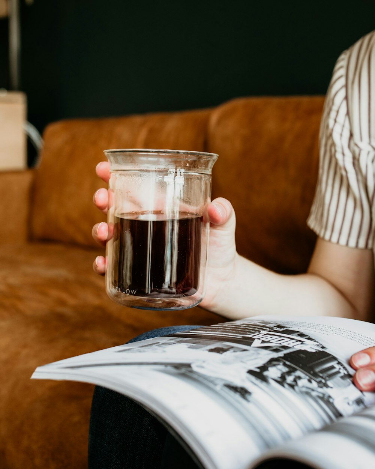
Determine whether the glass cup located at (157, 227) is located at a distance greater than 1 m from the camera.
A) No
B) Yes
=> A)
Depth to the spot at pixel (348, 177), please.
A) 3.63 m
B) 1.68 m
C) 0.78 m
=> C)
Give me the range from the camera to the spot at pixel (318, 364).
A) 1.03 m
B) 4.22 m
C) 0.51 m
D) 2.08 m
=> C)
